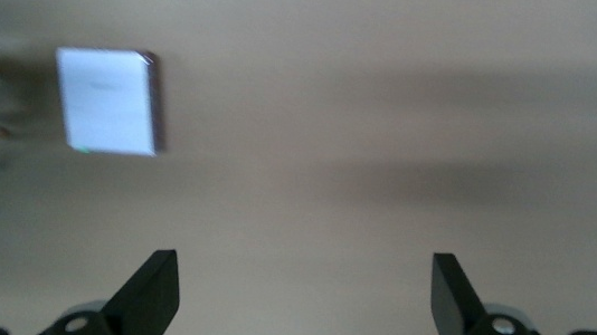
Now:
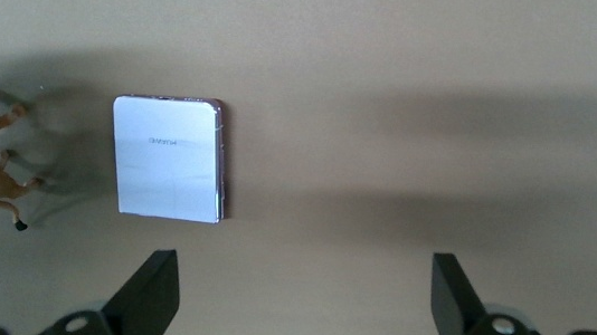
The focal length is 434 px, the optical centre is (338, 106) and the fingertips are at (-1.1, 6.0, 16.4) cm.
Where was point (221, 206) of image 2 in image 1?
[157, 141]
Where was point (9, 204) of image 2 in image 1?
out of view
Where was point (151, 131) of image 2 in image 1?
[92, 80]
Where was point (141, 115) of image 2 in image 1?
[82, 66]
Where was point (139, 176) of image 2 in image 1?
[84, 118]
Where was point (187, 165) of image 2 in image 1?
[125, 107]
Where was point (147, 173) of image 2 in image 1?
[91, 116]
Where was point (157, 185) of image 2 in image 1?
[100, 126]
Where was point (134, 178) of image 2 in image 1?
[81, 119]
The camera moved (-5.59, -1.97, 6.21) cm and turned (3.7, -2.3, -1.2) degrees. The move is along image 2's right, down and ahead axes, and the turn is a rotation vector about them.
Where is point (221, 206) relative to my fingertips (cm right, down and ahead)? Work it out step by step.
Match in image 1: (157, 141)
Lens distortion: small
Without the rotation = (157, 141) rotated by (-3.7, 2.3, 1.2) degrees = (175, 165)
Disparity in x = 175 - 221 = -46 px
Pixels from centre = 175 - 338 = -163 px
Depth = (focal length · move right - pixels from centre · move ahead) / disparity = (434 · (-5.59) - (-163) · 6.21) / (-46) = (-2426.06 - (-1012.23)) / (-46) = -1413.83 / (-46) = 30.7 cm
Right of the camera = (x - centre x) · depth / focal length = (221 - 338) · 30.7 / 434 = -8.3 cm
Down from the camera = (y - centre y) · depth / focal length = (206 - 106) · 30.7 / 434 = 7.1 cm
Offset = (right, down, depth) - fingertips = (-8.3, 7.1, 30.7) - (-1.1, 6.0, 16.4) = (-7.2, 1.1, 14.3) cm
Would closing now pinch that exact spot? no
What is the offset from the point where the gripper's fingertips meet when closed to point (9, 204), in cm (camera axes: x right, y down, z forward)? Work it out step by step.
Match in image 1: out of view, so can't triangulate
Depth ≈ 30.0 cm
Right of the camera ≈ -23.0 cm
Down from the camera ≈ 6.9 cm
Offset = (right, down, depth) - fingertips = (-23.0, 6.9, 30.0) - (-1.1, 6.0, 16.4) = (-21.9, 0.9, 13.6) cm
Would closing now pinch that exact spot? no
